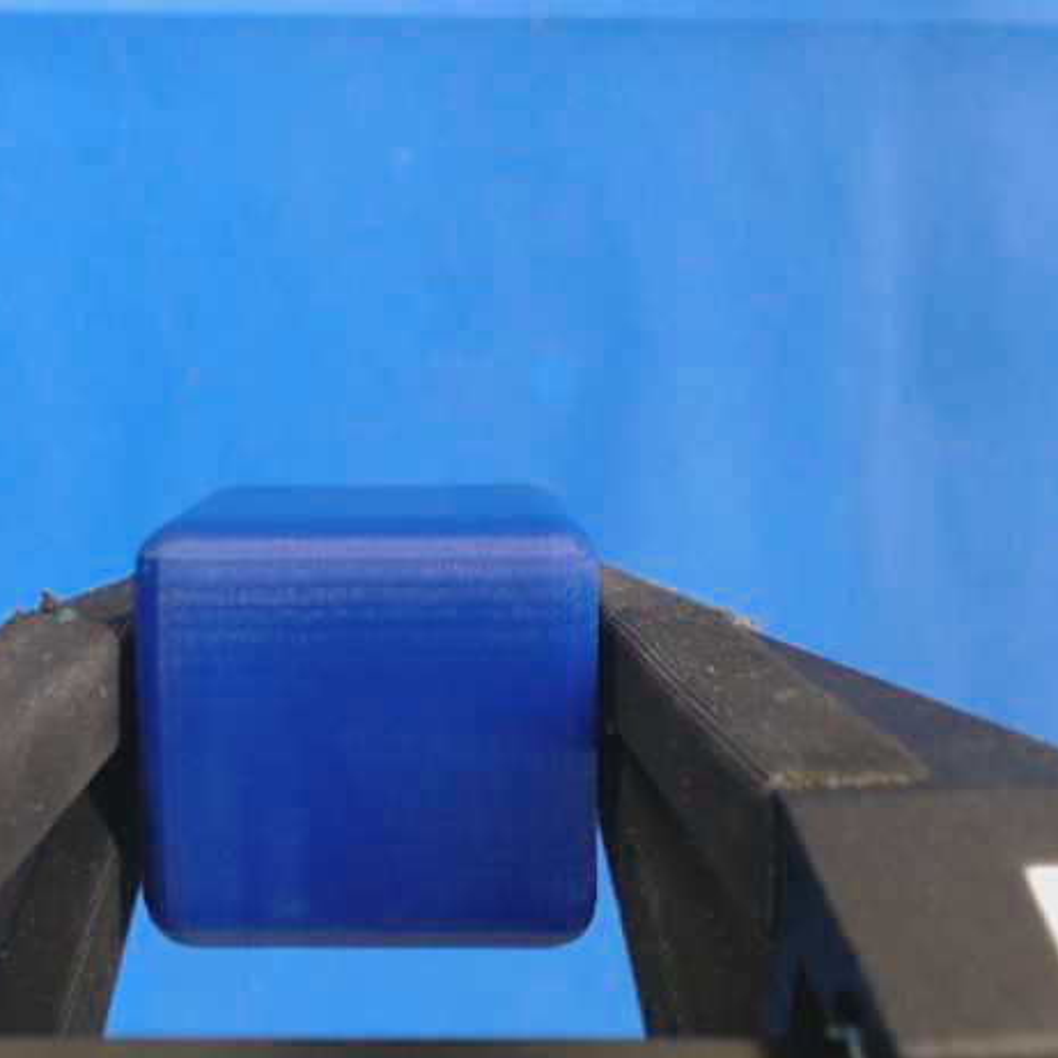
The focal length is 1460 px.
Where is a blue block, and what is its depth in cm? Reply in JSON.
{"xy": [370, 659], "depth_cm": 12.7}
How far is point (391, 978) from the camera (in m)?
0.379
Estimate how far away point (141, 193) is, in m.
0.358
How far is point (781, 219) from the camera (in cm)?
36.0
